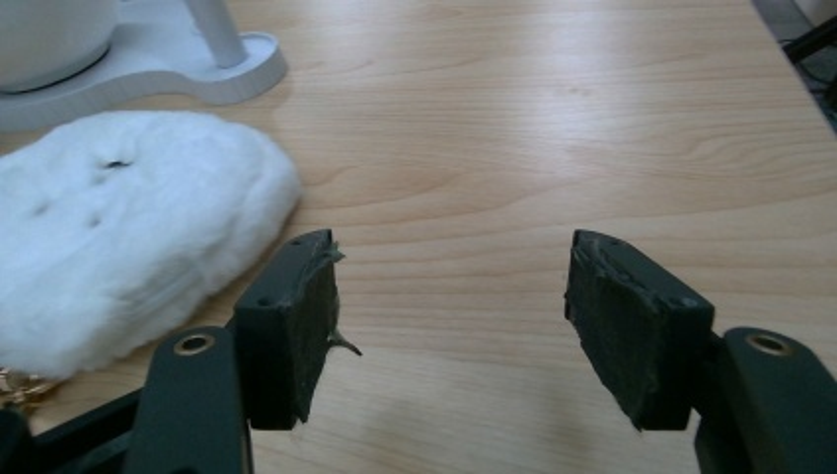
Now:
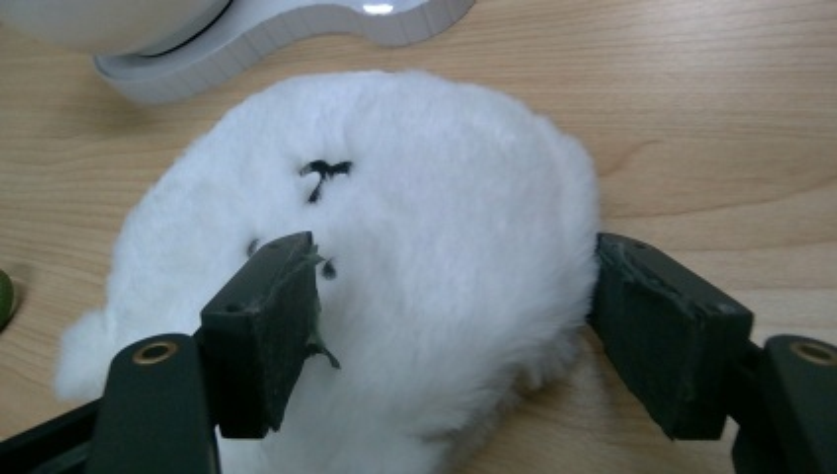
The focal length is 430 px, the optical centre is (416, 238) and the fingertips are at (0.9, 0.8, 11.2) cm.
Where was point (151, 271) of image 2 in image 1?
out of view
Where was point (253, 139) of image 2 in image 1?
[69, 144]
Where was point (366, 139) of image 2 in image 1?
[147, 145]
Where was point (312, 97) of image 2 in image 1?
[123, 122]
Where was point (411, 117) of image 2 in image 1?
[180, 133]
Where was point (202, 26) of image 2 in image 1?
[68, 74]
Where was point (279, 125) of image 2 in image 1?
[92, 136]
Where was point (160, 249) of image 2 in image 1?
out of view
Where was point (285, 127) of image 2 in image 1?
[96, 138]
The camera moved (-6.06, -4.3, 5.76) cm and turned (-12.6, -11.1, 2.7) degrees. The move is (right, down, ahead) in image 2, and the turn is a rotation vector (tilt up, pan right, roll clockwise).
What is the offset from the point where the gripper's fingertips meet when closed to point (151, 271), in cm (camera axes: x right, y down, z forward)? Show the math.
In image 1: out of view, so can't triangulate
Depth ≈ 13.3 cm
Right of the camera = (x - centre x) * depth / focal length = (151 - 416) * 13.3 / 430 = -8.2 cm
Down from the camera = (y - centre y) * depth / focal length = (271 - 238) * 13.3 / 430 = 1.0 cm
Offset = (right, down, depth) - fingertips = (-8.2, 1.0, 13.3) - (0.9, 0.8, 11.2) = (-9.1, 0.2, 2.1) cm
Between the fingers? no
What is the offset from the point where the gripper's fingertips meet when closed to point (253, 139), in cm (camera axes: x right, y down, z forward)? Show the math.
In image 1: (69, 144)
Lens distortion: small
Corrected for the turn = (69, 144) rotated by (12.6, 11.1, -2.7) degrees = (167, 72)
Shift in x = 167 - 253 = -86 px
Pixels from centre = 167 - 416 = -249 px
Depth = (focal length * move right - pixels from centre * move ahead) / shift = (430 * (-6.06) - (-249) * 5.76) / (-86) = (-2605.8 - (-1434.24)) / (-86) = -1171.56 / (-86) = 13.6 cm
Right of the camera = (x - centre x) * depth / focal length = (253 - 416) * 13.6 / 430 = -5.2 cm
Down from the camera = (y - centre y) * depth / focal length = (139 - 238) * 13.6 / 430 = -3.1 cm
Offset = (right, down, depth) - fingertips = (-5.2, -3.1, 13.6) - (0.9, 0.8, 11.2) = (-6.1, -3.9, 2.4) cm
Between the fingers? no
